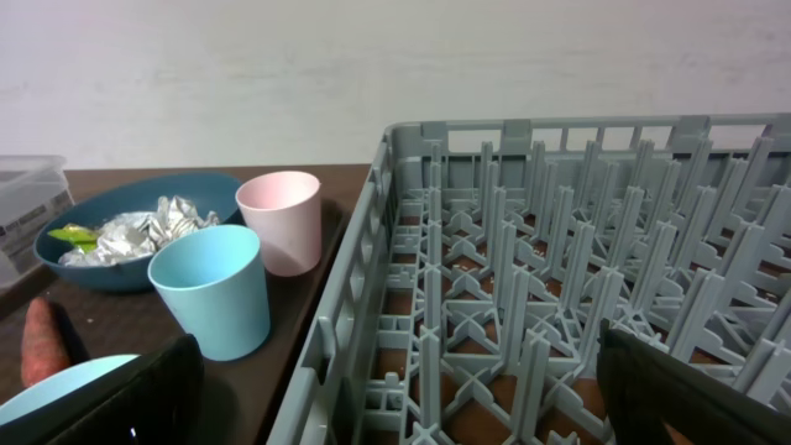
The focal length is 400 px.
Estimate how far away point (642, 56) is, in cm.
51.5
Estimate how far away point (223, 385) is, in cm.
28.5
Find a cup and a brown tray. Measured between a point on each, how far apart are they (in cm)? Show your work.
Cup: at (287, 247), depth ~ 36.2 cm
Brown tray: at (116, 323), depth ~ 34.7 cm
Gap across the image ~ 16.0 cm
Depth gap = 36.2 - 34.7 = 1.5 cm
Distance = sqrt(gap across the image**2 + depth gap**2) = sqrt(16.0**2 + 1.5**2) = 16.1 cm
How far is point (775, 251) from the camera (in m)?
0.35
